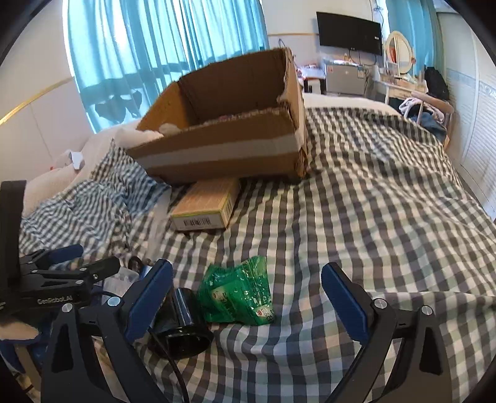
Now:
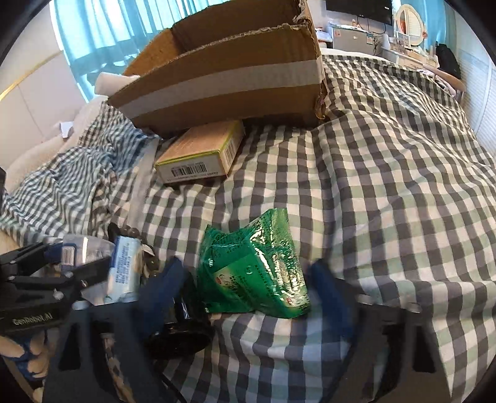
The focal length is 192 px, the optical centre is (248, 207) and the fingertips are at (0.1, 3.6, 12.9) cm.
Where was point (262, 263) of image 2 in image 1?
[245, 286]
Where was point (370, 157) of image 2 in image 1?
[336, 212]
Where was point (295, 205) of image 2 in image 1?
[273, 250]
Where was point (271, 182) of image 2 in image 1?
[258, 233]
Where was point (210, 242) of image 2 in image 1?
[212, 272]
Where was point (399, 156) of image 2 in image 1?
[359, 208]
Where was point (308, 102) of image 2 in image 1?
[290, 165]
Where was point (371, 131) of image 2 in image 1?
[340, 188]
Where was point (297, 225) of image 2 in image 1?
[273, 263]
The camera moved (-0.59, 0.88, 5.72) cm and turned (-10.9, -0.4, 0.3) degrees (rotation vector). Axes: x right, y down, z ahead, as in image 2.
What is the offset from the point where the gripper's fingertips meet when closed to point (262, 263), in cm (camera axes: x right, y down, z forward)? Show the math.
In image 1: (245, 286)
Lens distortion: too large to triangulate
Estimated depth ~ 9.5 cm
Right of the camera = (x - centre x) * depth / focal length = (262 - 248) * 9.5 / 192 = 0.7 cm
Down from the camera = (y - centre y) * depth / focal length = (263 - 207) * 9.5 / 192 = 2.8 cm
Offset = (right, down, depth) - fingertips = (0.7, 2.8, 9.5) - (0.1, 3.6, 12.9) = (0.6, -0.8, -3.4) cm
Would closing now pinch that exact spot? maybe
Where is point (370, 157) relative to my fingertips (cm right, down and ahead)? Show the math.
In image 1: (336, 212)
Lens distortion: too large to triangulate
Estimated depth ~ 12.8 cm
Right of the camera ~ 9.8 cm
Down from the camera ~ -4.1 cm
Offset = (right, down, depth) - fingertips = (9.8, -4.1, 12.8) - (0.1, 3.6, 12.9) = (9.7, -7.7, -0.1) cm
Would closing now pinch that exact spot? no
